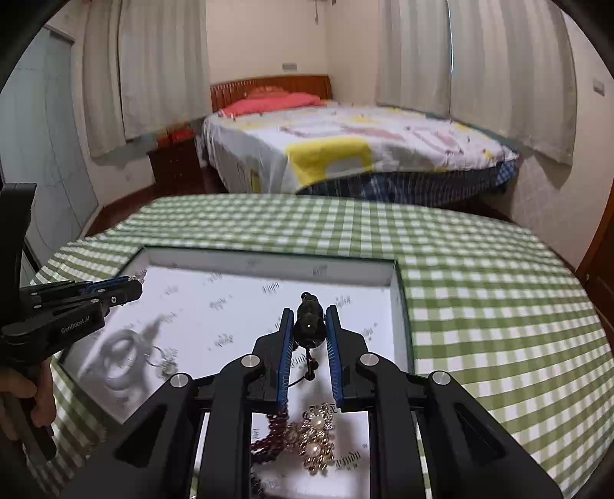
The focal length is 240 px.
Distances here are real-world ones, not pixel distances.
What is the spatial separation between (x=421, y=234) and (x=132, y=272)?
427mm

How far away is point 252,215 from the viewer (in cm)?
41.5

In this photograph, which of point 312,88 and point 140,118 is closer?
point 140,118

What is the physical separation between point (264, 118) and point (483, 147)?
1.228 m

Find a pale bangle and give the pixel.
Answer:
(123, 355)

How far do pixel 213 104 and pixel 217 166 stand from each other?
0.997m

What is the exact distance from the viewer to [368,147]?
0.519 meters

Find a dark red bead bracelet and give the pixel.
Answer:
(271, 434)

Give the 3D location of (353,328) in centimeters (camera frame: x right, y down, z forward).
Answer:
(3.9, 6.4, 20.2)

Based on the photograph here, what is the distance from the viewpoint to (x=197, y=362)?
0.583 ft

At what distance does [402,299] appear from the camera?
0.185 metres

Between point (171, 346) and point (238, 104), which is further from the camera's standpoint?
point (238, 104)

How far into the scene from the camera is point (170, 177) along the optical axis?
5.850 ft

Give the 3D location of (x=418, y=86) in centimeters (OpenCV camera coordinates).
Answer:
(80.7, -126.7, 126.8)

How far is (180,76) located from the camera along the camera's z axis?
146.0 centimetres

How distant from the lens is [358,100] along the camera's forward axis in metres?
2.014

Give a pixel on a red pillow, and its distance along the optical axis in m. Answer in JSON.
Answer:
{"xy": [273, 104], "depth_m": 1.709}

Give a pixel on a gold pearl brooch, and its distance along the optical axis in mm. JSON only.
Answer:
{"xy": [317, 438], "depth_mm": 115}

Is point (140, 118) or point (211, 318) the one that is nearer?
point (211, 318)

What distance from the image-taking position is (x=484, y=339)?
174mm

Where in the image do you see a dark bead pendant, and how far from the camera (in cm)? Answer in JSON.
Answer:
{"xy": [309, 321], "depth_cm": 11.5}

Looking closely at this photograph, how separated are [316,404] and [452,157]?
888 mm

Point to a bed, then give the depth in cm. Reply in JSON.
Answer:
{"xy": [345, 146], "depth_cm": 50.2}
